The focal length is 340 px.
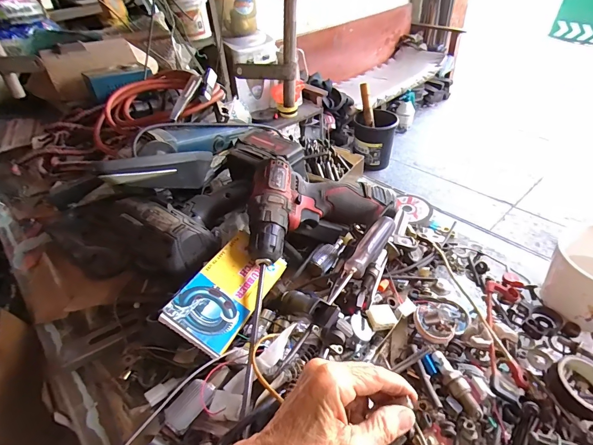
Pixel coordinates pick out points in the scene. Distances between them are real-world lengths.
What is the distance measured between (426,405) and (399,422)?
0.09 meters

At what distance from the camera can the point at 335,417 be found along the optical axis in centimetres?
24.0

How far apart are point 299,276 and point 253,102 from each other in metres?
1.90

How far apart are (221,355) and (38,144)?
0.77 metres

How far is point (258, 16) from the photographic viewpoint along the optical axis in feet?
6.45

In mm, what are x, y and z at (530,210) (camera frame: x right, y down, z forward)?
(1421, -76, 2058)

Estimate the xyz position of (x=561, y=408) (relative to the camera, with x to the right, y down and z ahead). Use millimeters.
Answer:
(241, 169, 307)

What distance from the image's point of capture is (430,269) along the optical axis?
0.45 meters

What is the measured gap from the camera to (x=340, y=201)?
0.45m

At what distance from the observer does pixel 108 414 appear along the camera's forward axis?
13.80 inches

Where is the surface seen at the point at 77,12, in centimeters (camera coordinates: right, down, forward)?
(-110.7, -106.5, 175.3)

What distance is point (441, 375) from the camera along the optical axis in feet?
1.12

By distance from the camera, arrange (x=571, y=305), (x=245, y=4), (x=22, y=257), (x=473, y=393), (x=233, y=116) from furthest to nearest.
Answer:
(x=245, y=4), (x=233, y=116), (x=22, y=257), (x=571, y=305), (x=473, y=393)

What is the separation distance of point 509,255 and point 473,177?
2.23 meters

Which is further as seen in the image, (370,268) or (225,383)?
(370,268)

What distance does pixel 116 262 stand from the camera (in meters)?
0.47

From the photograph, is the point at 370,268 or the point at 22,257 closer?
the point at 370,268

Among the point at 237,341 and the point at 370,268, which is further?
the point at 370,268

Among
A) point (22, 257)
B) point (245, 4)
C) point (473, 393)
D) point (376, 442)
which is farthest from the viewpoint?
point (245, 4)

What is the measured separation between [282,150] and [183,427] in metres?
0.37

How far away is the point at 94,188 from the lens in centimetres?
61.9

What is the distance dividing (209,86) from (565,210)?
2273 millimetres

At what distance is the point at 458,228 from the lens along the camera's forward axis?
515mm
